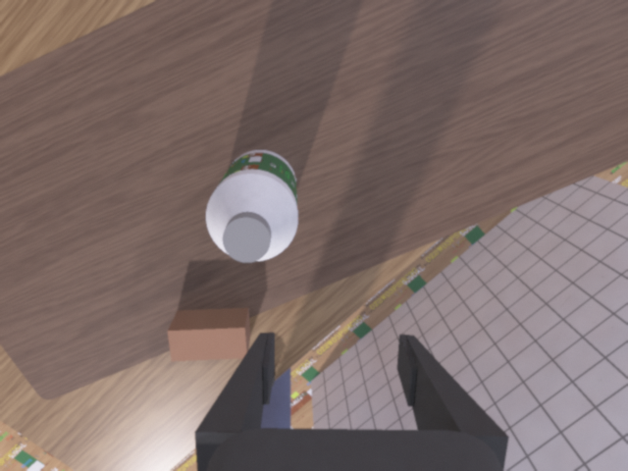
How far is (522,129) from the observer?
1.460ft

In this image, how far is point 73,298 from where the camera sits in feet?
1.57

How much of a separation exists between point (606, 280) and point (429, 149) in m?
0.50

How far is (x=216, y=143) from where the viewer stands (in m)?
0.44

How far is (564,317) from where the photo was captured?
0.77 metres

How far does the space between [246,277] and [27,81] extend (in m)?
0.26

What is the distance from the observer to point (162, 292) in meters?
0.48

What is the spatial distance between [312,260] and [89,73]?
257mm

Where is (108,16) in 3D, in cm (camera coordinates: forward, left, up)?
(40.1, 16.9, 18.0)

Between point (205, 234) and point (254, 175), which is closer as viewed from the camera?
point (254, 175)

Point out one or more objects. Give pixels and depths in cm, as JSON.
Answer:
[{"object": "block", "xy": [209, 334], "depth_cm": 45.3}, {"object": "bottle", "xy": [254, 207], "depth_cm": 32.0}]

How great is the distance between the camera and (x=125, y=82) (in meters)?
0.42

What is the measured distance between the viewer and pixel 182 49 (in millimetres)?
411

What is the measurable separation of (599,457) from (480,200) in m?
0.37

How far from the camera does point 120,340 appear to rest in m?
0.50

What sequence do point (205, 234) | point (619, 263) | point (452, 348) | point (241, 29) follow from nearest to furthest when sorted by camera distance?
point (241, 29) < point (205, 234) < point (619, 263) < point (452, 348)

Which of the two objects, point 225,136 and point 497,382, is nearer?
point 225,136

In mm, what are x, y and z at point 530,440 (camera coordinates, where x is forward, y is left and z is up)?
(662, -294, -278)
